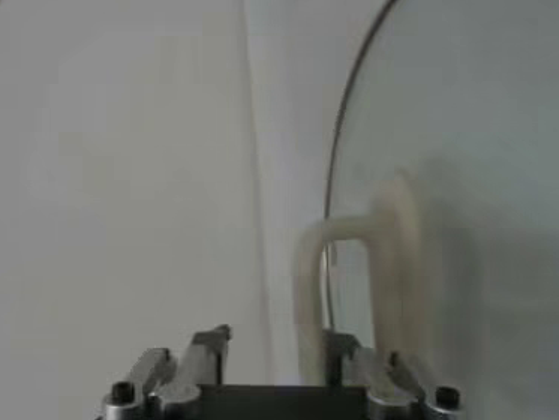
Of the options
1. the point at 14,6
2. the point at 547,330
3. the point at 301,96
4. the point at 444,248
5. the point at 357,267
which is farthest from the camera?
the point at 14,6

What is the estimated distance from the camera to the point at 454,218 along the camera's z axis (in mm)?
215

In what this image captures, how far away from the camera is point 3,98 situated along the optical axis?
1.622 ft

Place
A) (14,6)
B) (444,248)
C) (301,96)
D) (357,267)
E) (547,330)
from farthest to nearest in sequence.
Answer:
(14,6) → (301,96) → (357,267) → (444,248) → (547,330)

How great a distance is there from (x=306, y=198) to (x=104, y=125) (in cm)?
25.7

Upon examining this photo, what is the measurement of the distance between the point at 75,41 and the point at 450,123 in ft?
1.430

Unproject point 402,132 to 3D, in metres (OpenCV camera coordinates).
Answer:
(0.060, -0.038, 0.247)

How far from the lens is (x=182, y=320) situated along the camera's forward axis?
54.8 cm

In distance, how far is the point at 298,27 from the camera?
14.61 inches

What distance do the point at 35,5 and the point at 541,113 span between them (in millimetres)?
504

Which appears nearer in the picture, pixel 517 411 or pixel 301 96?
pixel 517 411

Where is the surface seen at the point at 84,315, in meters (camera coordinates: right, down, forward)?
(-0.215, 0.116, 0.529)

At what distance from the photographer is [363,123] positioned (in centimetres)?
28.6

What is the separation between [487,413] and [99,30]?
495mm

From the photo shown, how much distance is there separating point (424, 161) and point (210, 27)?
1.244ft

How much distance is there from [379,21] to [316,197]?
0.490 ft

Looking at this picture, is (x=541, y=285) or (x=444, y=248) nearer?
(x=541, y=285)

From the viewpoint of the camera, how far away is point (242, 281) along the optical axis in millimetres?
559

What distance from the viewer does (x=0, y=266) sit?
0.506 meters

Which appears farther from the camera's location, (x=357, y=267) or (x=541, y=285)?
(x=357, y=267)

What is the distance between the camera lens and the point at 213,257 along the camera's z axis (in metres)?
0.553

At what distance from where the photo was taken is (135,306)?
539mm

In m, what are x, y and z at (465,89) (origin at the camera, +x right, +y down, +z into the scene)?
(0.073, -0.048, 0.200)
